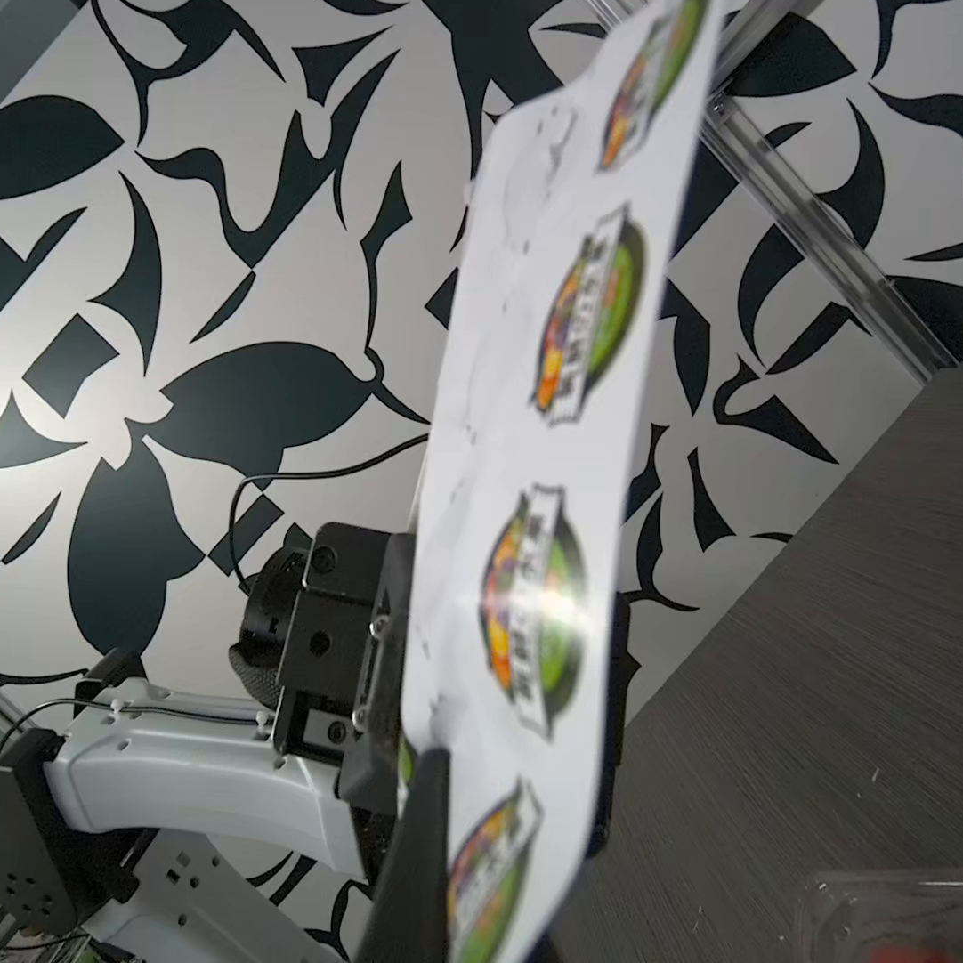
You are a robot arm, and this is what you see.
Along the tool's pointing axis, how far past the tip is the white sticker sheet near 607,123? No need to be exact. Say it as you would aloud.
two centimetres

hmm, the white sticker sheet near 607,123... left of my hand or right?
right

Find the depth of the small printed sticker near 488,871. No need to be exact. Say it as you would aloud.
six centimetres

